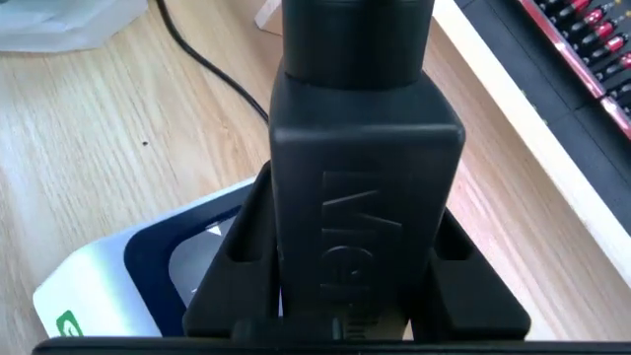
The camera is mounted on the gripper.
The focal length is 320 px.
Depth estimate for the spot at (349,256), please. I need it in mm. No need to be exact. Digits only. 74
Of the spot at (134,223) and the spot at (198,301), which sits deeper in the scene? spot at (134,223)
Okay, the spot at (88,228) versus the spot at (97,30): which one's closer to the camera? spot at (88,228)
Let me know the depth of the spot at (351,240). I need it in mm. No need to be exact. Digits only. 71
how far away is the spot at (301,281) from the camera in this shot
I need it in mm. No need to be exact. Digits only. 78
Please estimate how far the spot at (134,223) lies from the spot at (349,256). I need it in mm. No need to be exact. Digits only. 164
